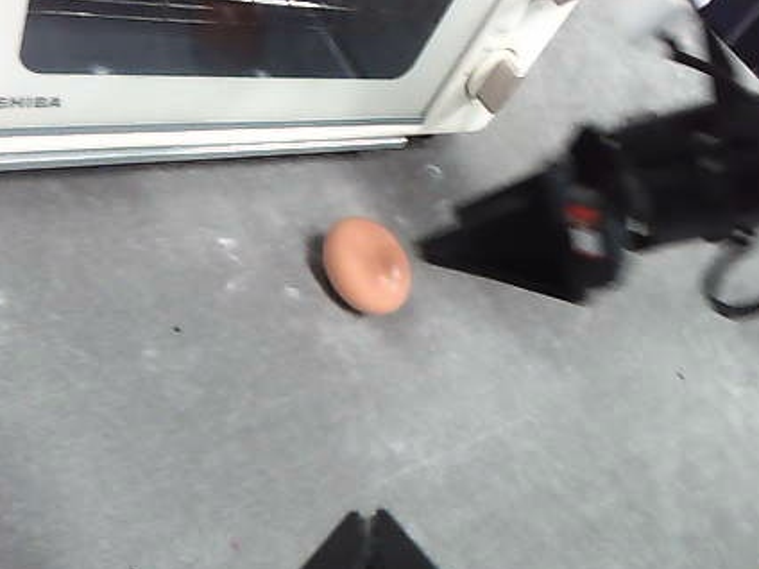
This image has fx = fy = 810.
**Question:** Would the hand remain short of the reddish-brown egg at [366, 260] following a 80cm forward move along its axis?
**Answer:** No.

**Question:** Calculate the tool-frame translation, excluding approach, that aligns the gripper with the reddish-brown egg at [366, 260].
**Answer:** 0.3cm left, then 4.4cm down.

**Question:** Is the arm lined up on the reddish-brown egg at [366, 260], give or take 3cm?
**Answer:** No.

